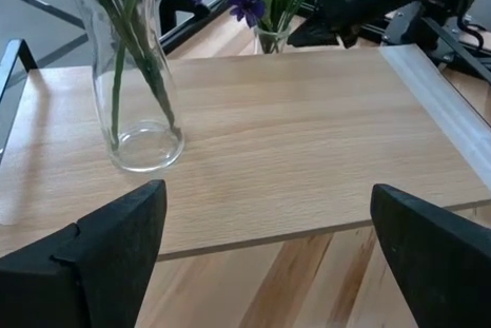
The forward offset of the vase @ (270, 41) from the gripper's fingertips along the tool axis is 321 mm.
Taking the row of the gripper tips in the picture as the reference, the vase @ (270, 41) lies above it.
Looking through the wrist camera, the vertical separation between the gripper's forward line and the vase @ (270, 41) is 28 mm up.
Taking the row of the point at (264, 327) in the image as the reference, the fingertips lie above it.
